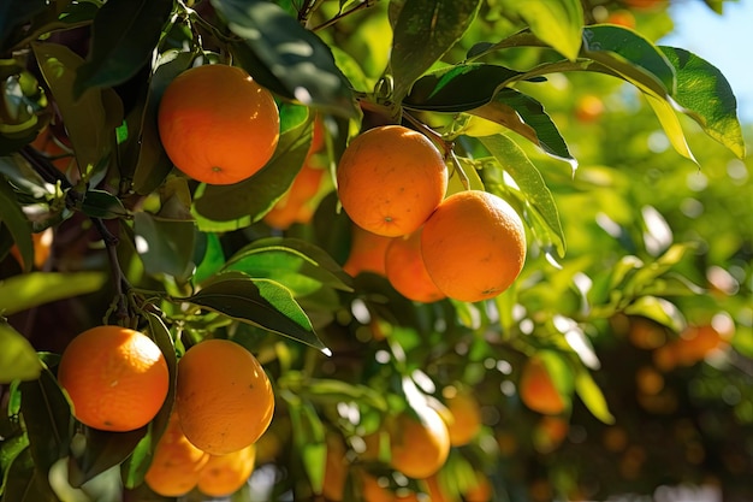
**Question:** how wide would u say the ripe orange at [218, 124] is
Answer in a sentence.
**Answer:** The ripe orange at [218, 124] measures 0.074m across.

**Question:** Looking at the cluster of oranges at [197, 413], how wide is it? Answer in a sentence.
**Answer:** From the image, the width of the cluster of oranges at [197, 413] is estimated at 0.130m.

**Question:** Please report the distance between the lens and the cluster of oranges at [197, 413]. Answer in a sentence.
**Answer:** The scene depth at the cluster of oranges at [197, 413] is 0.805m.

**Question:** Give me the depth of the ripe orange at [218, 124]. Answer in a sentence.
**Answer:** By my estimate, the ripe orange at [218, 124] is 0.768m from the camera.

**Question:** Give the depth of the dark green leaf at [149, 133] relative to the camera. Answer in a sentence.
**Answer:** The dark green leaf at [149, 133] has a depth from the camera of 0.805m.

